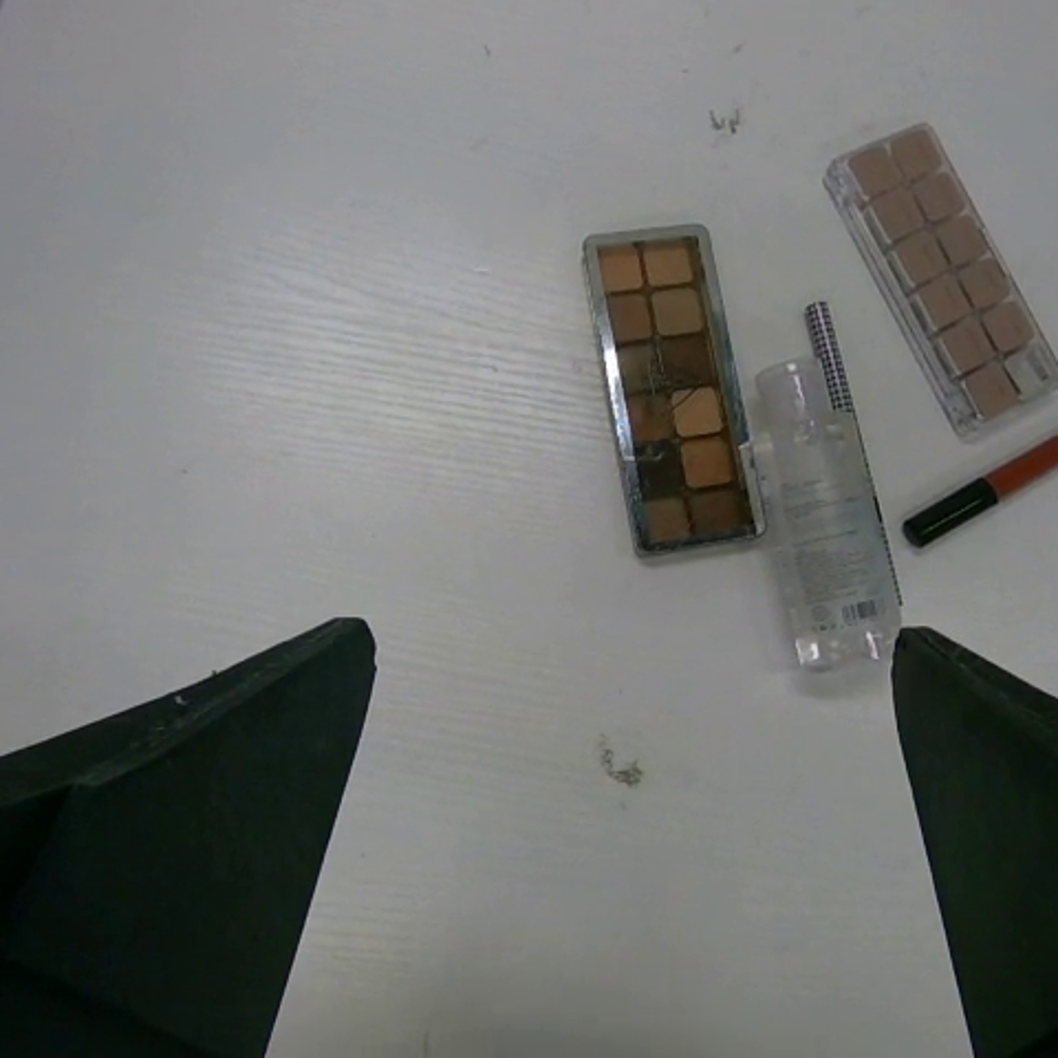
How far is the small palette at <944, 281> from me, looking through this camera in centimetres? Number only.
35.9
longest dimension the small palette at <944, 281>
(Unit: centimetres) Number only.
12.8
